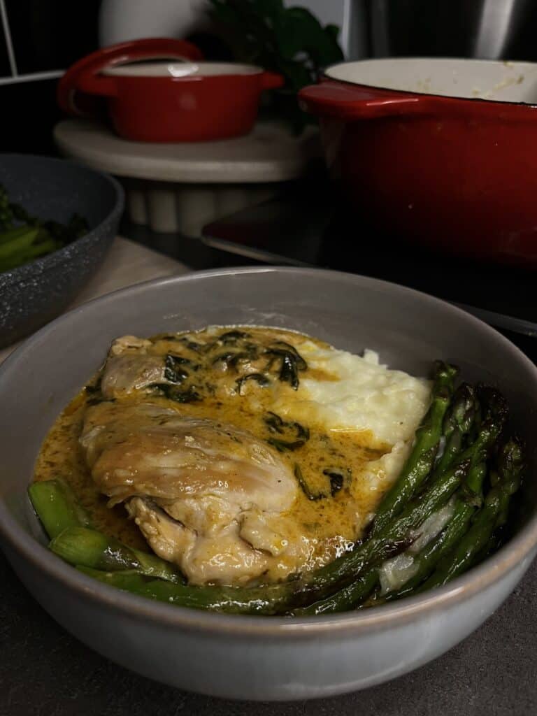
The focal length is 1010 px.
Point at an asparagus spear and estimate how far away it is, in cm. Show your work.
Location: (340, 564)
Opposite edges: (137, 593), (502, 424)
Size in pixels = √((502 − 137)² + (593 − 424)²) = 402 px
True size ≈ 14.5 cm
Distance from the camera = focal length × true size ÷ size in pixels = 1010 × 14.5 ÷ 402 = 36.4 cm
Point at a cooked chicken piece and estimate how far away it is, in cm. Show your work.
Location: (198, 490)
Opposite edges: (87, 413), (303, 563)
Size in pixels = √((303 − 87)² + (563 − 413)²) = 263 px
True size ≈ 9.6 cm
Distance from the camera = focal length × true size ÷ size in pixels = 1010 × 9.6 ÷ 263 = 36.9 cm
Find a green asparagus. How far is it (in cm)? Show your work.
Location: (419, 448)
Opposite edges: (375, 534), (454, 366)
Size in pixels = √((454 − 375)² + (534 − 366)²) = 186 px
True size ≈ 7.3 cm
Distance from the camera = focal length × true size ÷ size in pixels = 1010 × 7.3 ÷ 186 = 39.6 cm
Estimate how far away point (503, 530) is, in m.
0.376
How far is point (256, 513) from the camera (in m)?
0.368
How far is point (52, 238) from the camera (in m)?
0.567
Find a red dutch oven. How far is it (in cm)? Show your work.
Location: (166, 91)
Opposite edges: (60, 81), (279, 85)
Size in pixels = √((279 − 60)² + (85 − 81)²) = 219 px
True size ≈ 13.9 cm
Distance from the camera = focal length × true size ÷ size in pixels = 1010 × 13.9 ÷ 219 = 64.1 cm
